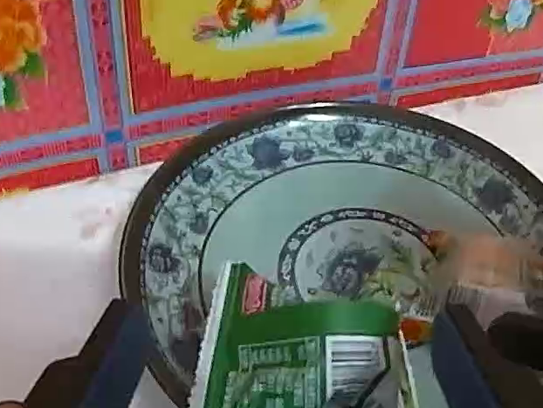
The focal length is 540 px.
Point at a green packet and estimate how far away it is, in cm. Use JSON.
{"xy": [276, 369], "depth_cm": 12.8}
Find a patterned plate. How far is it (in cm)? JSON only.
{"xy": [325, 195], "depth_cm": 22.4}
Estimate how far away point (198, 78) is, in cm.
23.9
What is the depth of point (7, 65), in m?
0.194
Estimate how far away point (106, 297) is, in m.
0.181
